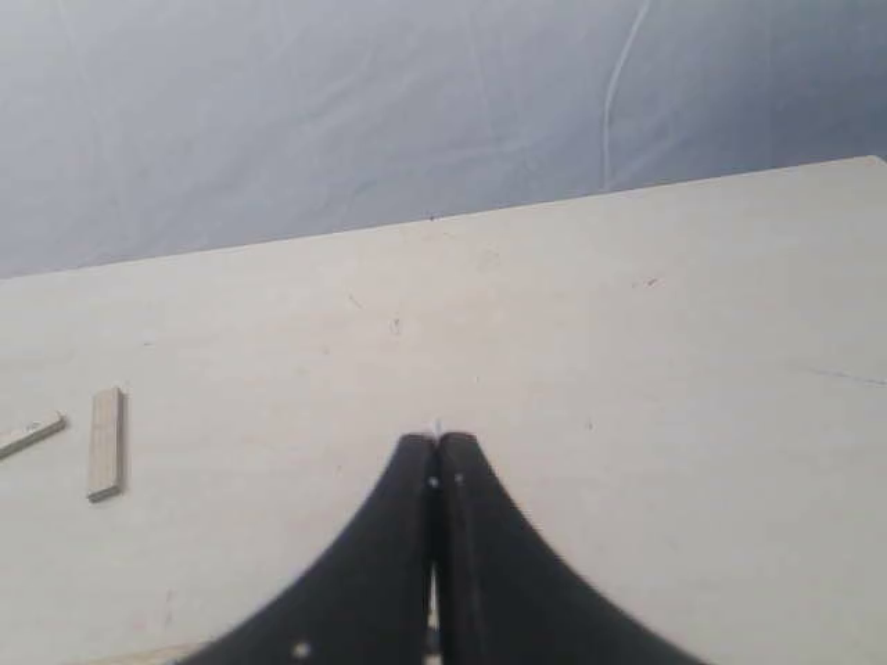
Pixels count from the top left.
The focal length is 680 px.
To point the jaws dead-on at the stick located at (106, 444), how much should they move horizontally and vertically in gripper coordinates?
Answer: Shift 221 mm to the left and 177 mm down.
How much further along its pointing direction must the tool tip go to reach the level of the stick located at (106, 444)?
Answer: 301 mm forward.
